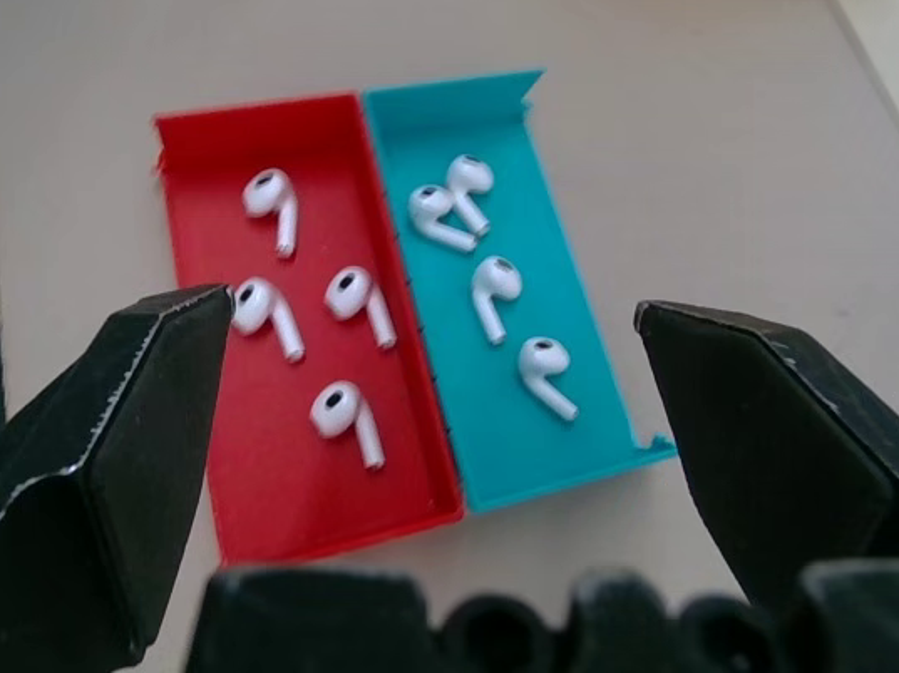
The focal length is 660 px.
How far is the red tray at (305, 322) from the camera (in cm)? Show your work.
Actual span ≈ 15.1 cm
Endpoints: (268, 103), (345, 549)
Span in pixels = √((345 - 268)² + (549 - 103)²) = 453 px
Distance = focal length × actual span / span in pixels = 660 × 15.1 / 453 = 22.0 cm
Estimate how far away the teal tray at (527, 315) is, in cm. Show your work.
Actual span ≈ 15.4 cm
Endpoints: (466, 79), (572, 484)
Span in pixels = √((572 - 466)² + (484 - 79)²) = 419 px
Distance = focal length × actual span / span in pixels = 660 × 15.4 / 419 = 24.3 cm
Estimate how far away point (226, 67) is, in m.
0.265
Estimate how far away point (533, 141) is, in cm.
27.6
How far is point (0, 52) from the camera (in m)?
0.250
